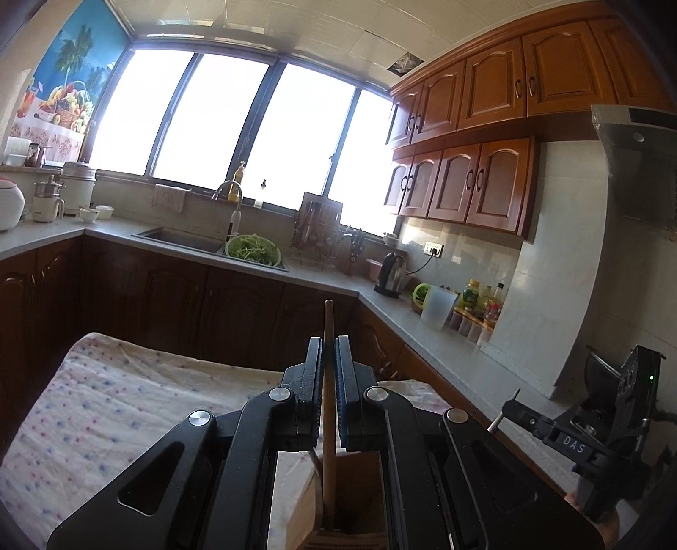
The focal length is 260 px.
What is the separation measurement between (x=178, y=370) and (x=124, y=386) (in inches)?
4.36

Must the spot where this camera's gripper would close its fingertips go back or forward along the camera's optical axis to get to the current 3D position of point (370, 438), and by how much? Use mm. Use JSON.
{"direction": "back", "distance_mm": 66}

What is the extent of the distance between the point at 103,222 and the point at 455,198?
73.07 inches

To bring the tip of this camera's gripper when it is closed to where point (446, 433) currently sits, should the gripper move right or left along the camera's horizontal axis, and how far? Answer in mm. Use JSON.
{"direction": "right", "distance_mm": 34}

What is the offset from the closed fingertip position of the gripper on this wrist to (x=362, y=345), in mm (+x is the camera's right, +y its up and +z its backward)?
(162, -265, -990)

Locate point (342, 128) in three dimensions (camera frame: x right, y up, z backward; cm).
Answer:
(12.8, 113.7, -175.8)

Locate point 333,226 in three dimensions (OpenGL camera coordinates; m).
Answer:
(0.047, 0.303, -1.540)

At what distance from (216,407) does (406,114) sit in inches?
72.86

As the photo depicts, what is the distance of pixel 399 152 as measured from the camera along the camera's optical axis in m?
1.600

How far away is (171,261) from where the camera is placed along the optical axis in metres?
1.005

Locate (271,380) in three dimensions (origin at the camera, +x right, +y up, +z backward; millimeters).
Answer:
(-100, -190, -448)

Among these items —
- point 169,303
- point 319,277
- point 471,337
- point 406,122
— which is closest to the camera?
point 471,337

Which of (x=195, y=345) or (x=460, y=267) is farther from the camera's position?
(x=460, y=267)

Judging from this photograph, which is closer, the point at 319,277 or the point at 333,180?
the point at 319,277

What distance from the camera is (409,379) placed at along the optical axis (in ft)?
2.547

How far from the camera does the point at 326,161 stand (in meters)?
1.801

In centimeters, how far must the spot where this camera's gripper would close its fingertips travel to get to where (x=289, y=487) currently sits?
26.9

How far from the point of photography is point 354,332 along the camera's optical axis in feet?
3.966

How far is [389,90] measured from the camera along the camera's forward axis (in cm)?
165.5

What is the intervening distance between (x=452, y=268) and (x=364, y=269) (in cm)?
57.5

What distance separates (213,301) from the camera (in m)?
1.102

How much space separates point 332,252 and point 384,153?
0.979 meters

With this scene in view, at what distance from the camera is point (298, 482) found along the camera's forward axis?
10.46 inches

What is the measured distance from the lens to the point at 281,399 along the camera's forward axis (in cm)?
7.2

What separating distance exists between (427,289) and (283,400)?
106.6 cm

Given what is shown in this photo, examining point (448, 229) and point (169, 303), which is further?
point (448, 229)

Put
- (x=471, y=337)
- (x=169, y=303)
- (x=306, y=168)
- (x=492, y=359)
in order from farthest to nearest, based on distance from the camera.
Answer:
(x=306, y=168) → (x=169, y=303) → (x=471, y=337) → (x=492, y=359)
